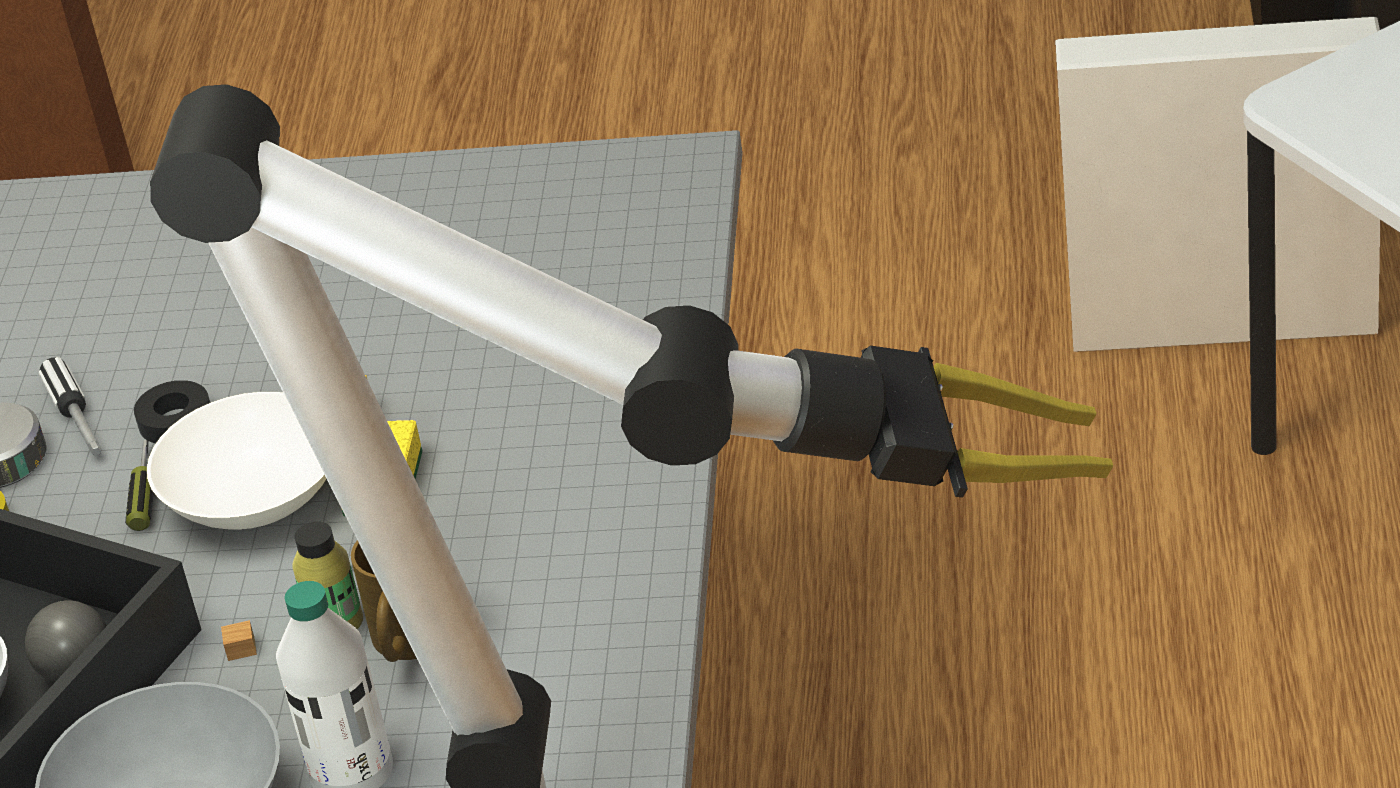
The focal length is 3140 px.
Can you tell how far the block seen at column 238, row 640 is from the camera? Answer in a sentence.
It's about 8.3 ft away.
What depth does the camera see the bowl seen at column 236, row 463 at? Tell me briefly.
Depth: 8.9 ft.
What's the depth of the ball seen at column 60, row 636 in this frame? Tell me briefly.
Approximately 8.1 ft.
Which lies at the greater depth: the point at column 795, row 119 or the point at column 240, row 725? Answer in a sentence.
The point at column 795, row 119 lies farther out.
